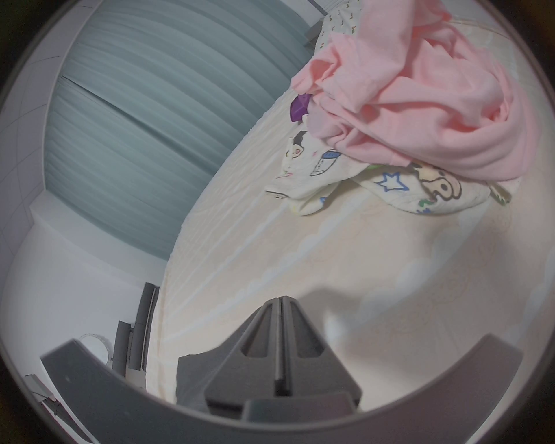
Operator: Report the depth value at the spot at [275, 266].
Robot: ~16.2 centimeters.
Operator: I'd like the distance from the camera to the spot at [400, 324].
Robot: ~6.2 centimeters.
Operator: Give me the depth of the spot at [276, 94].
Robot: ~101.6 centimeters.
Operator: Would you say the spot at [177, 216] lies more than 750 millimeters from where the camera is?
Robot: Yes.
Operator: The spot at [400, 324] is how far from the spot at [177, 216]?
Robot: ~198.5 centimeters.
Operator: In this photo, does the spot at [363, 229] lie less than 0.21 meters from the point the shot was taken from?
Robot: Yes.
